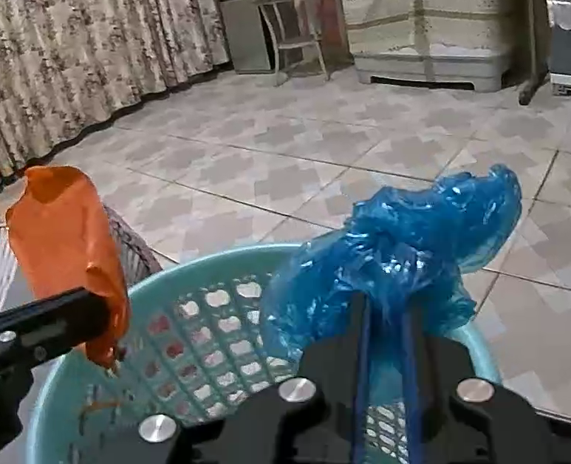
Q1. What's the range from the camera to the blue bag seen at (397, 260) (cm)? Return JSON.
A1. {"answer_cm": 11.9}

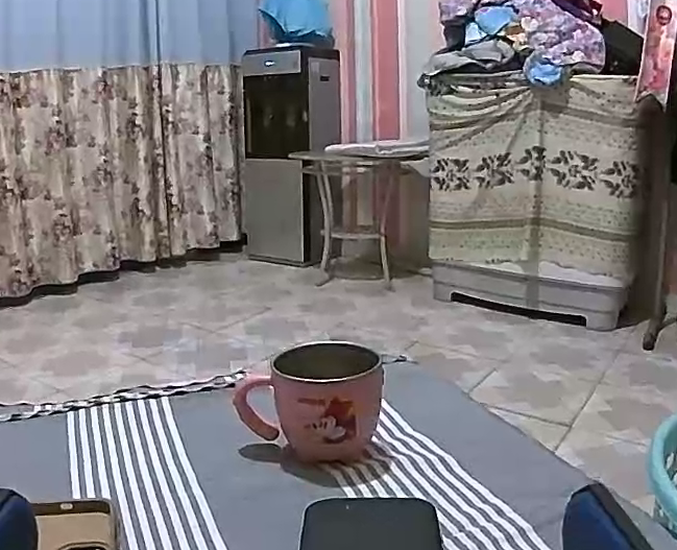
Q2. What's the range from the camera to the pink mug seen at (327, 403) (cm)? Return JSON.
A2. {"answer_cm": 42.0}

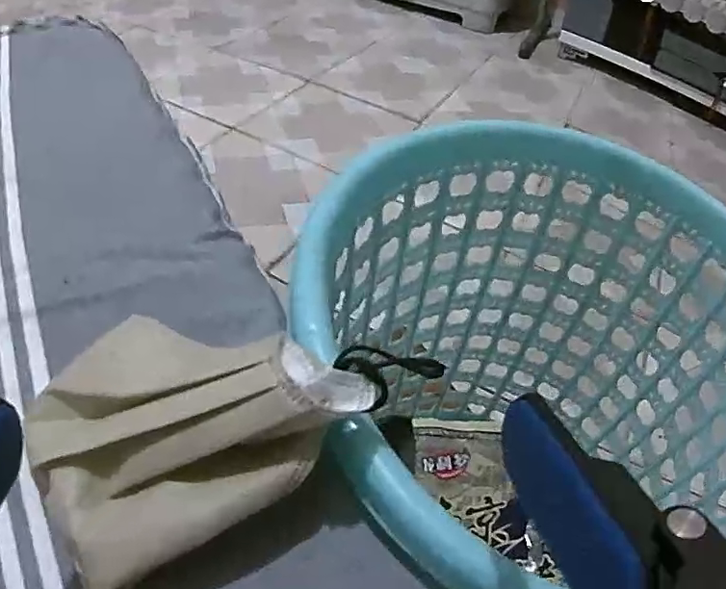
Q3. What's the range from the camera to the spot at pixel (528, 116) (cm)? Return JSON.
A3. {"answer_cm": 141.0}

